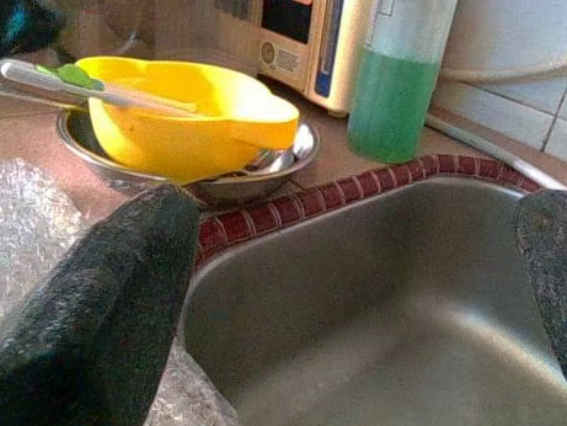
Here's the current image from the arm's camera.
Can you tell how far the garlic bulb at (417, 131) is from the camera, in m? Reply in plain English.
No garlic bulb in view, so I can't say.

What is the distance between the camera and the spot at (445, 235), in m? Reply in plain English.
The camera is separated from the spot at (445, 235) by 0.420 metres.

Which one's further back, the yellow bowl at (180, 123) or the spot at (405, 293)? Reply in plain English.
Between the yellow bowl at (180, 123) and the spot at (405, 293), the one lying at greater depth is the spot at (405, 293).

Looking at this photo, what's the depth of the spot at (143, 276), in m? Reply in plain English.
The distance between the lens and the spot at (143, 276) is 0.074 metres.

